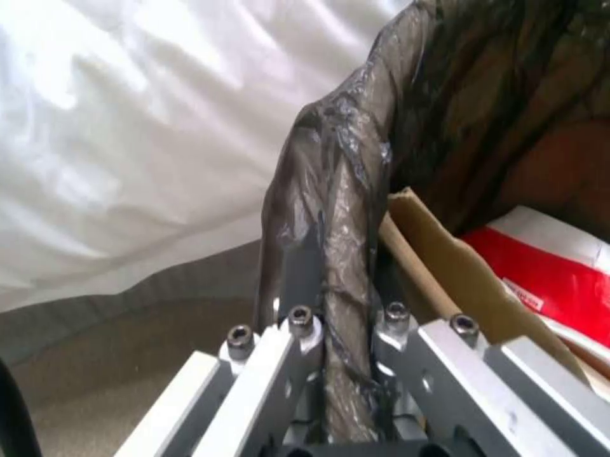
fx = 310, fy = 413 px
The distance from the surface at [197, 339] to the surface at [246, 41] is 48.0 cm.
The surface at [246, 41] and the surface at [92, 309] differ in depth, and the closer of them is the surface at [246, 41].
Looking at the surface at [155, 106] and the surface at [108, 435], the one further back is the surface at [108, 435].
